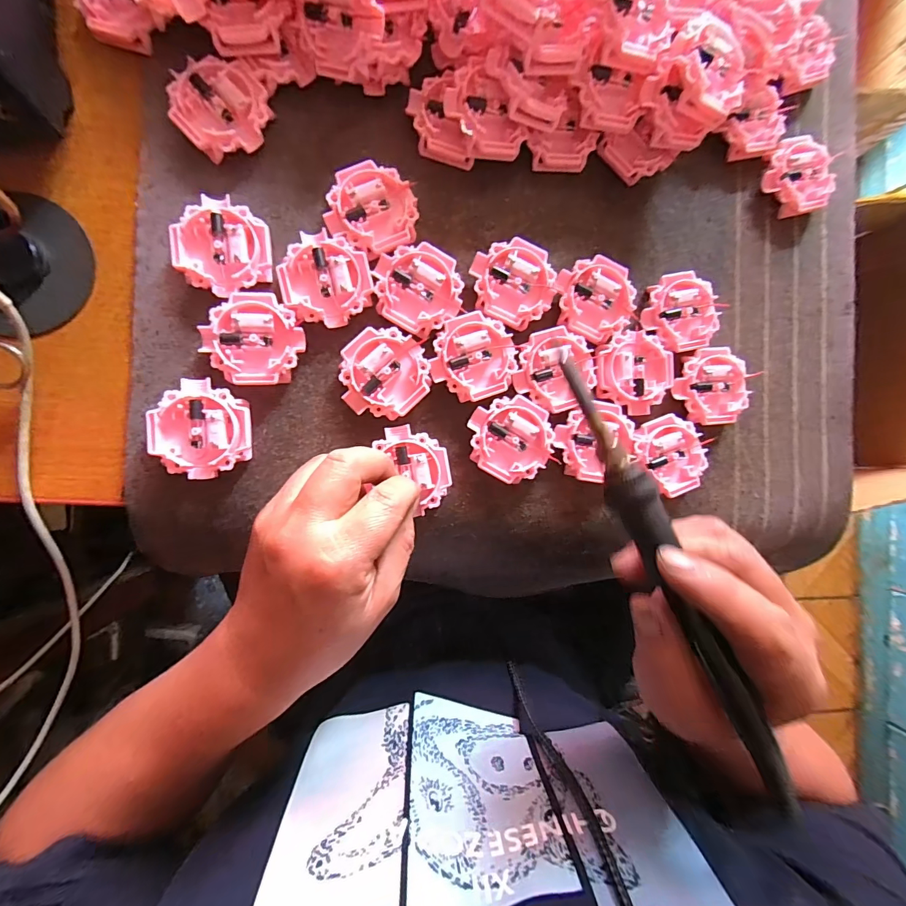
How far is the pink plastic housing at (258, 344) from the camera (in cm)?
24.1
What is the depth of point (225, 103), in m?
0.233
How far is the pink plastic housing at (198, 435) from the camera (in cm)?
23.5
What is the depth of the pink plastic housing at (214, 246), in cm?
23.9
